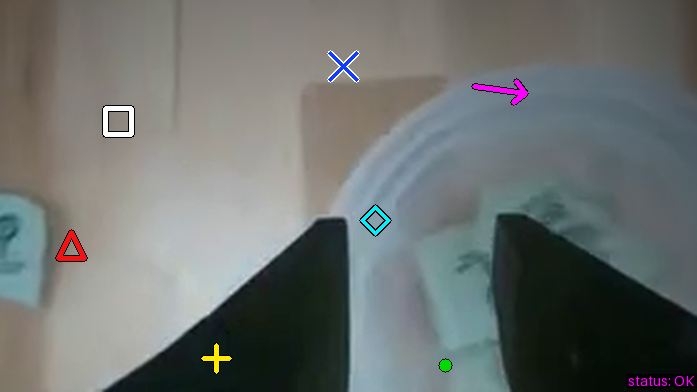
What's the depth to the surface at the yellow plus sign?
2.7 in.
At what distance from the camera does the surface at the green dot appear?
7.2 in.
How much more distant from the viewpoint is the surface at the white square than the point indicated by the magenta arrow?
4.2 in.
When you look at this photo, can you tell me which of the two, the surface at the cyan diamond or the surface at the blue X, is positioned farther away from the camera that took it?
The surface at the blue X.
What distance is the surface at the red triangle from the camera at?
10.8 in.
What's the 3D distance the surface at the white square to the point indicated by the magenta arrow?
6.1 in.
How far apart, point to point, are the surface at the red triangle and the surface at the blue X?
4.3 in.
